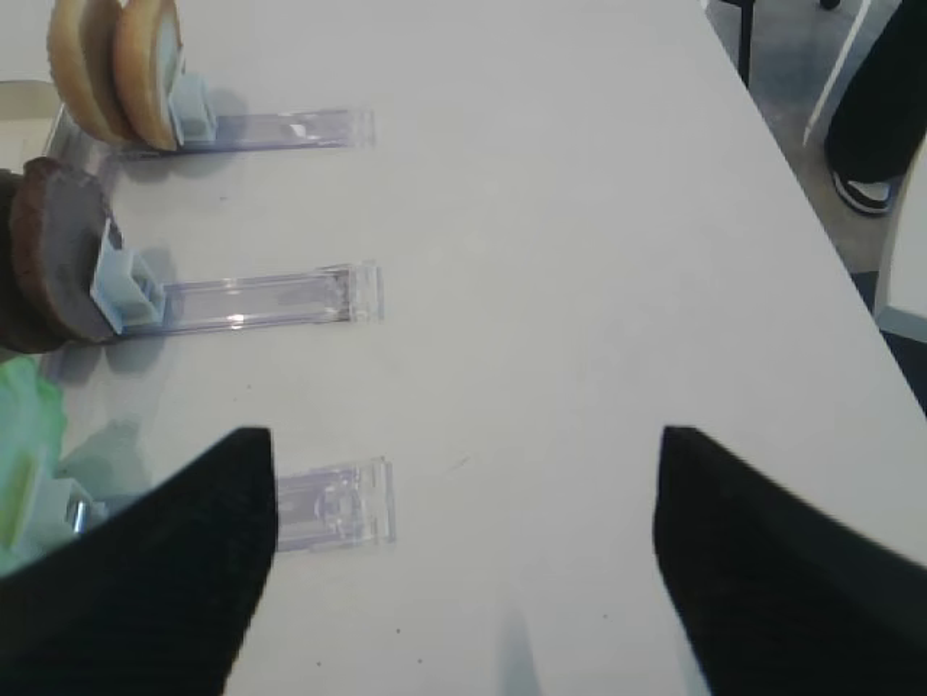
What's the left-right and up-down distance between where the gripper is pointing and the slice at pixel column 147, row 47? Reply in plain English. The move is 15.9cm left and 6.6cm up.
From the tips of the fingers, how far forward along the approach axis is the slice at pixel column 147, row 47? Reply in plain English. The slice at pixel column 147, row 47 is 28.1cm ahead.
